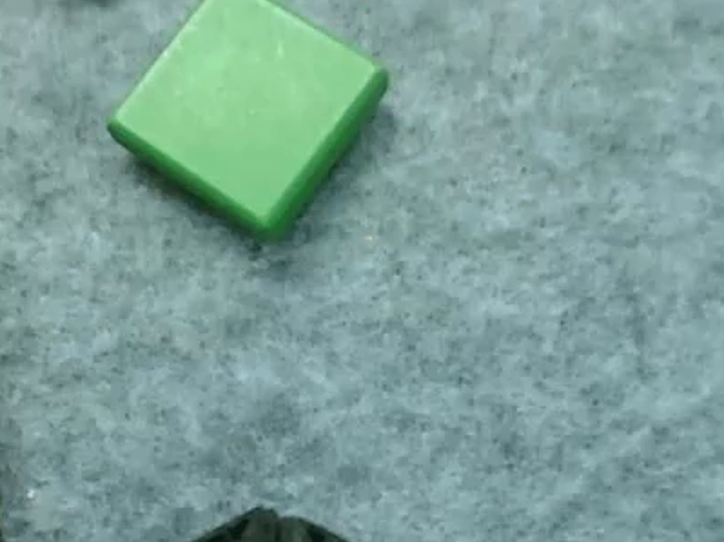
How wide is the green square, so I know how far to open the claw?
4 cm.
